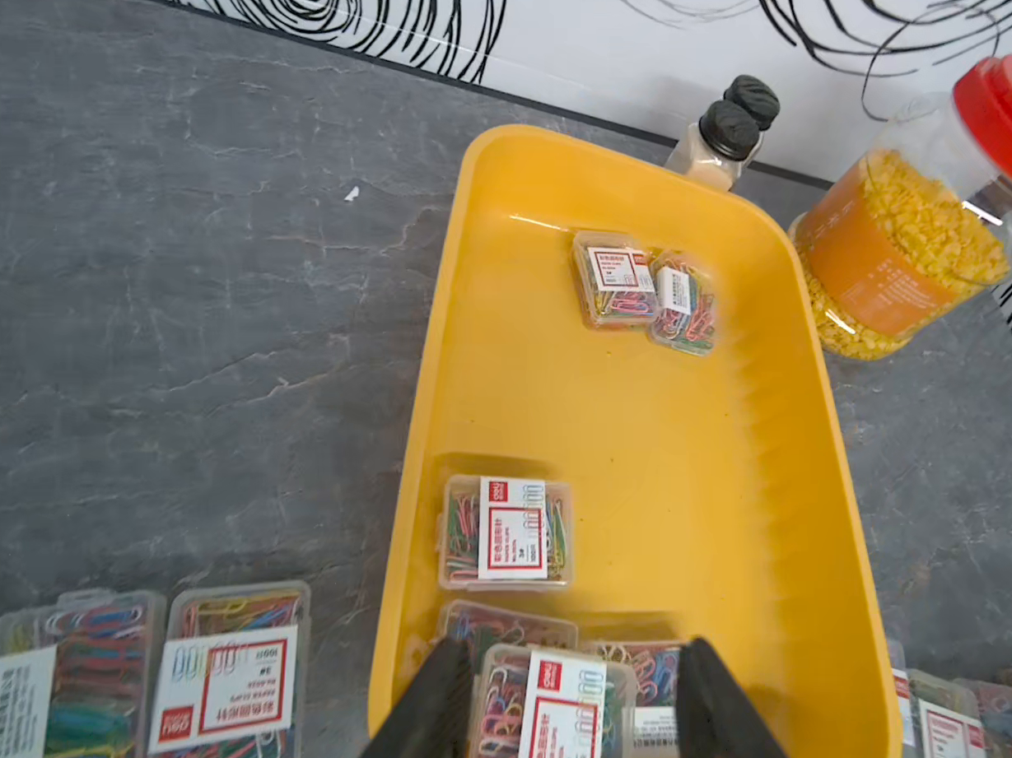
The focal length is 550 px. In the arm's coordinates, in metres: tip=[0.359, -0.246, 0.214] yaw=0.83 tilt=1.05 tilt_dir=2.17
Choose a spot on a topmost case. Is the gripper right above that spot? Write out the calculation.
Topmost case: pixel (548, 729)
Going straight down, the gripper lands at: (413, 679)
Offset right in the picture ≈ 0.050 m
Offset up in the picture ≈ -0.018 m
Picture right, in the arm's axes = (cos(yaw), sin(yaw)) = (cos(0.83), sin(0.83)) = (0.675, 0.738)
Picture up, in the arm's axes = (-sin(yaw), cos(yaw)) = (-0.738, 0.675)
Move = offset right × picture right + offset up × picture up = 0.050 × (0.675, 0.738) + (-0.018) × (-0.738, 0.675) = (0.047, 0.025) m
Goal = tip + move = (0.359, -0.246) + (0.047, 0.025) = (0.406, -0.221) m
Distance to move = √(0.047² + 0.025²) = 0.053 m
Lined up (within 0.02 m)? 0.053 ≥ 0.02, so no
